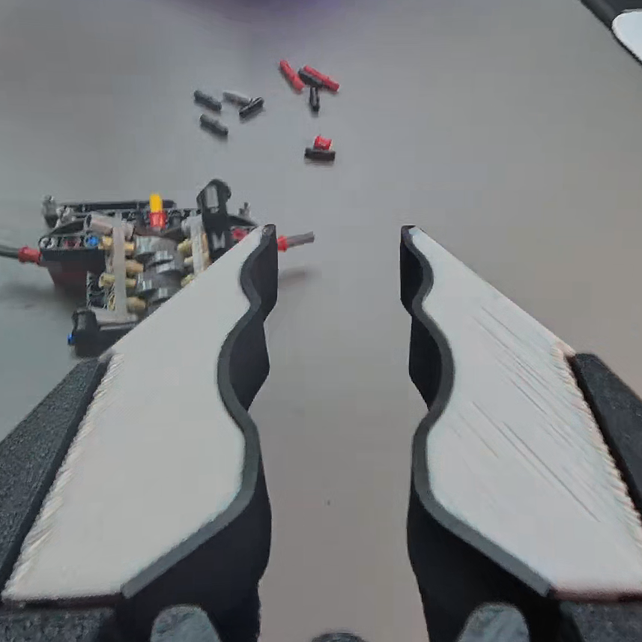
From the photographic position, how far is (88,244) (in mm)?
235

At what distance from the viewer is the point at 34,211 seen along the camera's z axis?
27.1 centimetres

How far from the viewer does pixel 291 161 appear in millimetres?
312

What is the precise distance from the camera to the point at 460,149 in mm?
338

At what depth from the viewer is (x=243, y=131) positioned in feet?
1.044

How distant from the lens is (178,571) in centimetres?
6.7

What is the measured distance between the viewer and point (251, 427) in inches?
3.33

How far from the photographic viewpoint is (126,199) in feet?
0.924

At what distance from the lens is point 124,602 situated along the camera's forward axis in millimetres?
64
